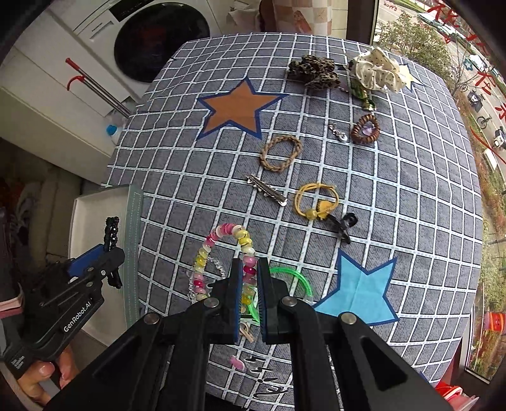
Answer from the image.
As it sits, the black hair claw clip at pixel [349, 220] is 2.2 cm tall.
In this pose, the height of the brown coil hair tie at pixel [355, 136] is 2.1 cm.
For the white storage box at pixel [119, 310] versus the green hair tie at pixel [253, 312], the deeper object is the white storage box.
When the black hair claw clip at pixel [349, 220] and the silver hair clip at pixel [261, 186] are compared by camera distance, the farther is the silver hair clip.
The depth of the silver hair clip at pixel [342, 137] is 23.9 cm.
